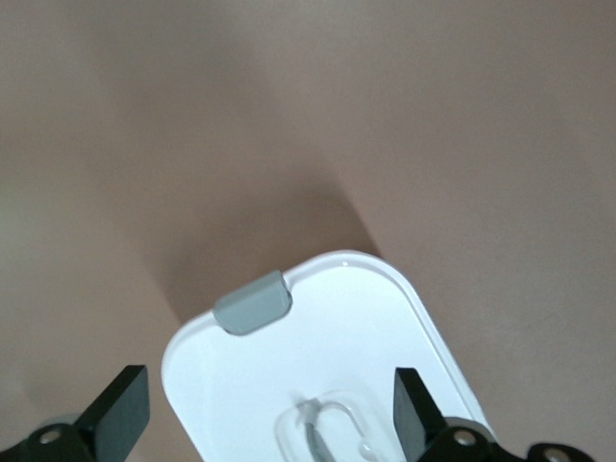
Operator: How far into the scene is the lid at <229, 400>, counting from the camera? Reply in plain English.
Robot: Somewhere near 354 mm.
Operator: As seen in the photo, which lies farther from the camera: the point at <341, 24> or the handle at <327, 437>? Reply in plain English.
Robot: The point at <341, 24>, it's more distant.
Operator: Judging by depth only, is the point at <550, 453> nearer to the viewer than the point at <159, 459>? (yes/no)
Robot: yes
Operator: Find the distance between the point at <81, 115> and the camera. Reply in plain English.
Robot: Close to 478 mm.
Operator: Am I right that the point at <23, 191> is closer to the camera than the point at <317, 457>, or not? (yes/no)
Robot: no
Operator: Please give distance of the handle at <327, 437> from the point at <81, 115>. Reply in plain English.
Robot: ~438 mm
Operator: How far is the lid at <229, 400> located from the point at <159, 459>? Reply in plain English.
Robot: About 272 mm.
